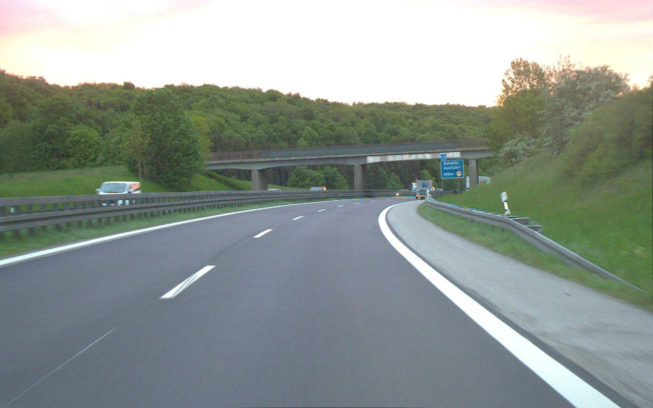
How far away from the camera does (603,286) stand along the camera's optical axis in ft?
55.6

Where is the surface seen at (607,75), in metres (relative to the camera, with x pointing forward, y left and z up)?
(72.25, -17.57, 7.68)

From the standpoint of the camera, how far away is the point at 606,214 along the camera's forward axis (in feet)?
109

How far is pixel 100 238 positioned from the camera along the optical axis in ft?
97.6

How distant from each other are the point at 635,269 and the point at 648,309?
5.04 meters

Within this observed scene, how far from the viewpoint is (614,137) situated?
47.6 meters

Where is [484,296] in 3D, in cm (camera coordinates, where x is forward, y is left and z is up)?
(1592, -218, -131)

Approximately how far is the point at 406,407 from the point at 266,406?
0.97m

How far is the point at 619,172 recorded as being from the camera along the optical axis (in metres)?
42.4

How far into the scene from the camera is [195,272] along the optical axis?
1955cm

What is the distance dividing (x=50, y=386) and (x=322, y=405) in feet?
6.99

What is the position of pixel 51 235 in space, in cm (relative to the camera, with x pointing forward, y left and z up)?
(2879, 674, -89)

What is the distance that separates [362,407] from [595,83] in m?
66.6

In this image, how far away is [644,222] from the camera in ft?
91.0

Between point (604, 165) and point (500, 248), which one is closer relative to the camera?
point (500, 248)

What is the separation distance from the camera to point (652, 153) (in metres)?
42.8

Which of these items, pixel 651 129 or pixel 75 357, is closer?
pixel 75 357

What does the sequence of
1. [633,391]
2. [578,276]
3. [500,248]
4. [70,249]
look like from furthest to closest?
1. [500,248]
2. [70,249]
3. [578,276]
4. [633,391]

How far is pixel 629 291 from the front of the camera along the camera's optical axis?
15776mm

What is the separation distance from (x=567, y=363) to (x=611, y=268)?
8.83 meters

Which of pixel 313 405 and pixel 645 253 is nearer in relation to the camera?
pixel 313 405

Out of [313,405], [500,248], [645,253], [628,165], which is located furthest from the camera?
[628,165]

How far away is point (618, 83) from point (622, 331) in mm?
61280
